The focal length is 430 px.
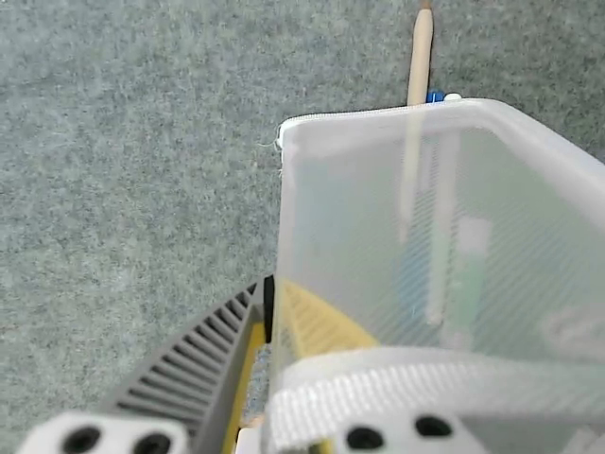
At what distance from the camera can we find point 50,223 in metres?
0.254

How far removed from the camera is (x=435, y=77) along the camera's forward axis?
9.74 inches

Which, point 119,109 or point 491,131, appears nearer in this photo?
point 491,131

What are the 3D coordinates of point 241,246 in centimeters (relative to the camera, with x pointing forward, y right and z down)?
(26.0, -3.1, 1.5)

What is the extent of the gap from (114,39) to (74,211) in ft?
0.328

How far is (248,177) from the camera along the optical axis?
0.253 m

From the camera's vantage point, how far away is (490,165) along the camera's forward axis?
0.204 m

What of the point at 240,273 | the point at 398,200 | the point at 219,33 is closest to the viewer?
the point at 398,200

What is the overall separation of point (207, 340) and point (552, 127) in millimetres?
252

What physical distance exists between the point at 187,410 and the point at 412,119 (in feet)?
0.596

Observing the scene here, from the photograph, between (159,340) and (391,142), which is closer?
(391,142)

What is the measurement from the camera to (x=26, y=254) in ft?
0.841

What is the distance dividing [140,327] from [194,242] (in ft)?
0.206

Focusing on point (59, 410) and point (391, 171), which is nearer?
point (391, 171)

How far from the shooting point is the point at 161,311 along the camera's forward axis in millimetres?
263

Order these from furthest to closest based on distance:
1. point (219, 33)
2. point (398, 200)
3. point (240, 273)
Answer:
point (240, 273) → point (219, 33) → point (398, 200)

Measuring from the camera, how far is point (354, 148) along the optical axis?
0.665 ft

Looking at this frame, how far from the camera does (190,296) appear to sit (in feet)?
0.863

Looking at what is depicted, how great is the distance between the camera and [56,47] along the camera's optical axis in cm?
23.8

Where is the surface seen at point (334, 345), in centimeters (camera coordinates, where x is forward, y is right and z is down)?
(8.4, 0.8, 2.4)

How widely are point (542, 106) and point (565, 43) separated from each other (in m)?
0.037

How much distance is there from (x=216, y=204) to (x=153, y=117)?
0.198 ft

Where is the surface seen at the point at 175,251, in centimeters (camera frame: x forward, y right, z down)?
(25.8, -7.0, 1.7)
